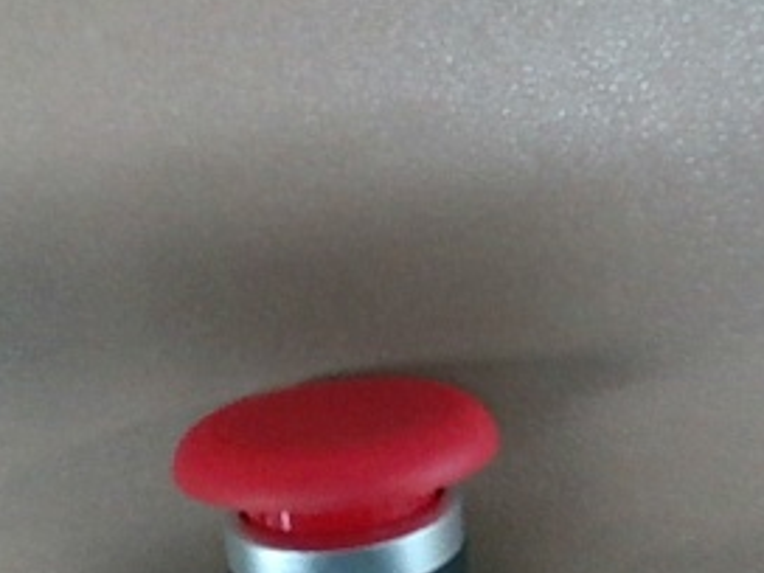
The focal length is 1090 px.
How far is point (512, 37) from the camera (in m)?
0.14
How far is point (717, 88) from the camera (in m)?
0.14
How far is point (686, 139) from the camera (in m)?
0.14
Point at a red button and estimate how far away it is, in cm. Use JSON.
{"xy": [330, 462], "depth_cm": 12.5}
